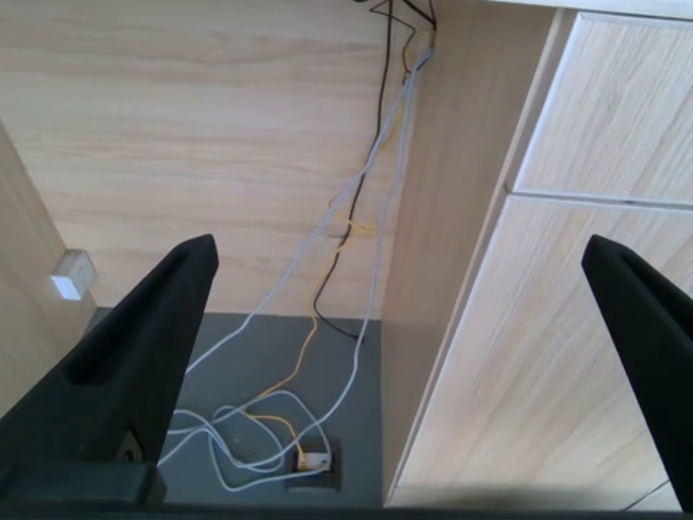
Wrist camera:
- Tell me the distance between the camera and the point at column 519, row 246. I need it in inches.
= 15.1
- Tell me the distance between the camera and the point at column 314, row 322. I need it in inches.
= 49.4
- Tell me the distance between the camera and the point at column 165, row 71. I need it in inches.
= 33.2
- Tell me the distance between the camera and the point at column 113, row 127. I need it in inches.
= 36.5
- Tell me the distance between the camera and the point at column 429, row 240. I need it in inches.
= 24.8
